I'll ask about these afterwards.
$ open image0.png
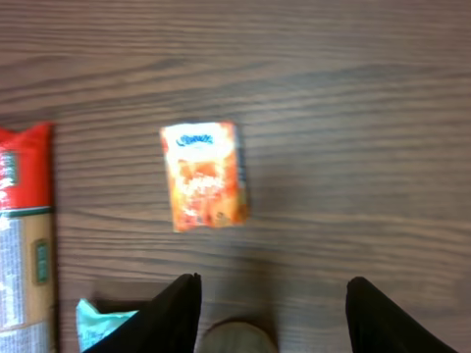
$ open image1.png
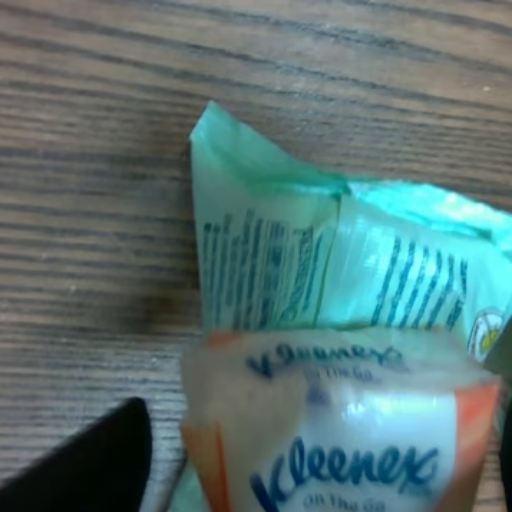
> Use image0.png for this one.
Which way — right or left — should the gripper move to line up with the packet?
left
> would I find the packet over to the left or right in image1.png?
right
